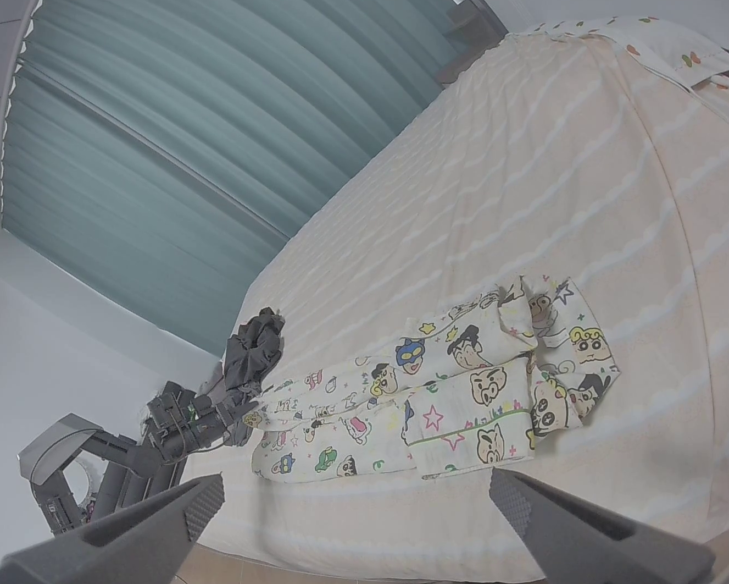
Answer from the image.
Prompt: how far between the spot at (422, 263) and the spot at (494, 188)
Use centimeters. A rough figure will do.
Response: ~19 centimeters

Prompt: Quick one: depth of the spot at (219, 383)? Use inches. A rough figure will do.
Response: ~38 inches

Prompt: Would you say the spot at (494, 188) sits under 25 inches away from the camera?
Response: Yes

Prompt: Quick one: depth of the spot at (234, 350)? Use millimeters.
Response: ~846 millimeters

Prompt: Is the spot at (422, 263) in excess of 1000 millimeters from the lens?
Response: No

